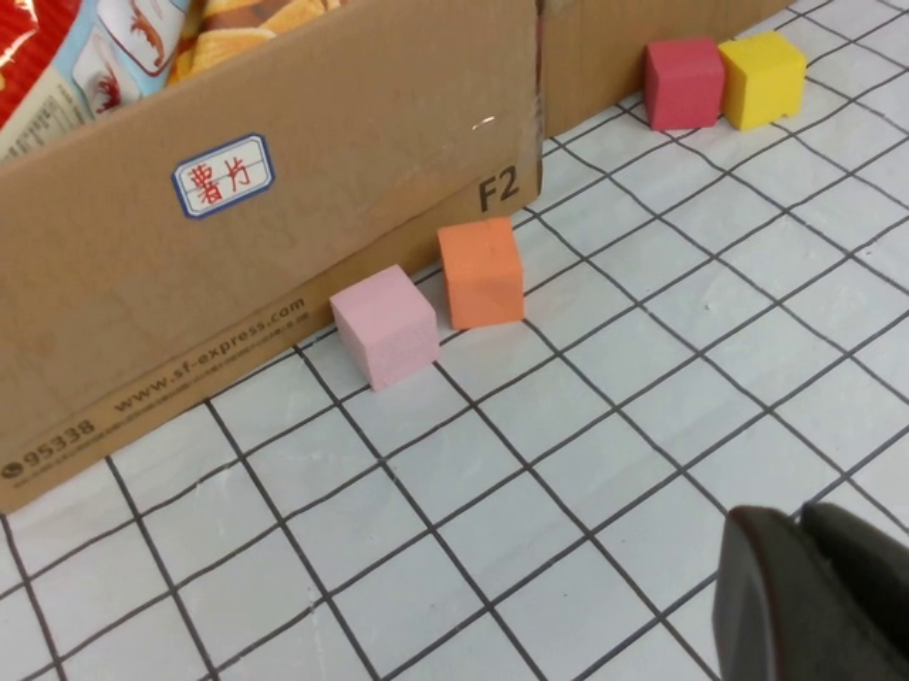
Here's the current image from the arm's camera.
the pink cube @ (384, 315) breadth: 4.5 cm
